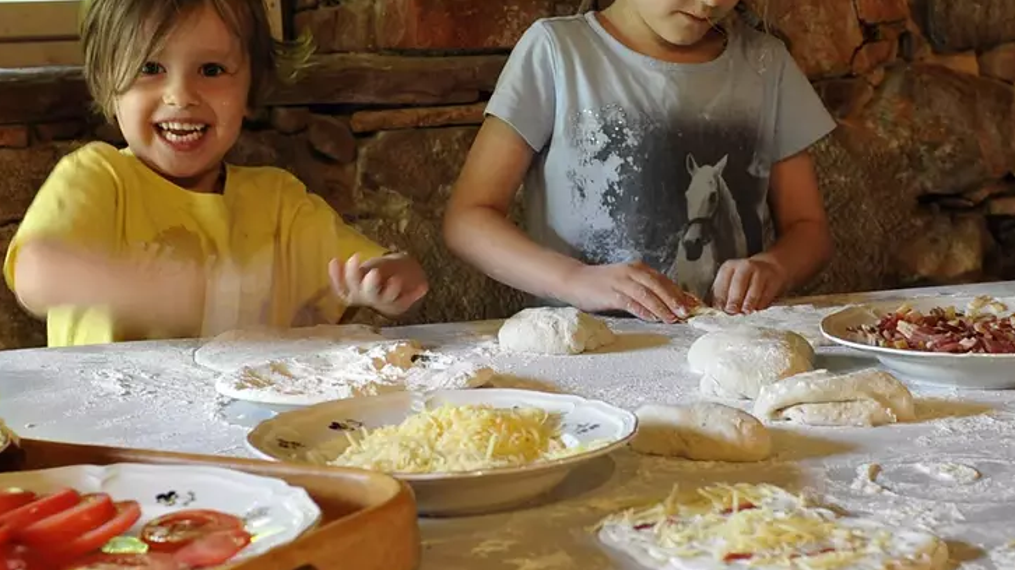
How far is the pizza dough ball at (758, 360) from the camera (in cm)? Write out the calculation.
Edge pixels: (699, 384), (812, 346)
Real size ≈ 10.4 cm
Apparent size = √((812 - 699)² + (384 - 346)²) = 119 px
Focal length ≈ 1770 px
Depth = focal length × real size / apparent size = 1770 × 10.4 / 119 = 154.7 cm
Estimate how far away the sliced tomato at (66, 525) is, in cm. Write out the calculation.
Edge pixels: (27, 543), (114, 502)
Real size ≈ 5.7 cm
Apparent size = √((114 - 27)² + (543 - 502)²) = 96 px
Depth = focal length × real size / apparent size = 1770 × 5.7 / 96 = 105.1 cm
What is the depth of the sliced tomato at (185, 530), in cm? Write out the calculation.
Edge pixels: (140, 540), (237, 517)
Real size ≈ 6.0 cm
Apparent size = √((237 - 140)² + (540 - 517)²) = 100 px
Depth = focal length × real size / apparent size = 1770 × 6.0 / 100 = 106.2 cm
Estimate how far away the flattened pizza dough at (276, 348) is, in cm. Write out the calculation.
Edge pixels: (193, 361), (371, 327)
Real size ≈ 17.8 cm
Apparent size = √((371 - 193)² + (361 - 327)²) = 181 px
Depth = focal length × real size / apparent size = 1770 × 17.8 / 181 = 174.1 cm
